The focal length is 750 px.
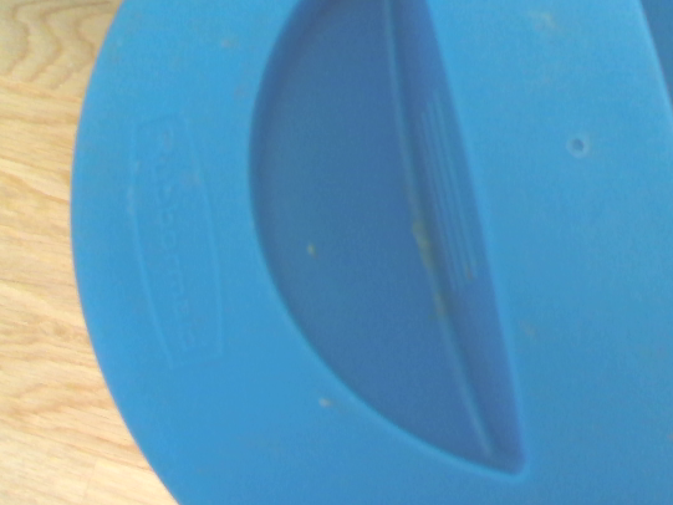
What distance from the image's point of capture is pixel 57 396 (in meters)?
0.334

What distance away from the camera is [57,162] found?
35.4cm

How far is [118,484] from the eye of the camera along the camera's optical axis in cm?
32.7

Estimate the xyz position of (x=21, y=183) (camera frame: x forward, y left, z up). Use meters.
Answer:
(0.352, 0.144, 0.032)

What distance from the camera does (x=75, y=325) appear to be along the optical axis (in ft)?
1.114

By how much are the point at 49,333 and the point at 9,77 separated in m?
0.123

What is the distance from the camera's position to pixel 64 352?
1.107 ft

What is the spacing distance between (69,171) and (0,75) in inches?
2.25

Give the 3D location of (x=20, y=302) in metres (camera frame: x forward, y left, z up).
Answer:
(0.341, 0.141, -0.023)

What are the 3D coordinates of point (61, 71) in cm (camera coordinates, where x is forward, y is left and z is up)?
(36.1, 12.9, 8.5)

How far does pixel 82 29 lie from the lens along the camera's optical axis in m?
0.365

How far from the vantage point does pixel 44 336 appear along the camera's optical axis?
13.33 inches

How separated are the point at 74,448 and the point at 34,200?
0.113 m

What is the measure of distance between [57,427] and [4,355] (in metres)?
0.040

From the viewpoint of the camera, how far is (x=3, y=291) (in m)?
0.342

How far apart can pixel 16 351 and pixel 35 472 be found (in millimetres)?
53

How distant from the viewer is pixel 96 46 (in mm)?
364
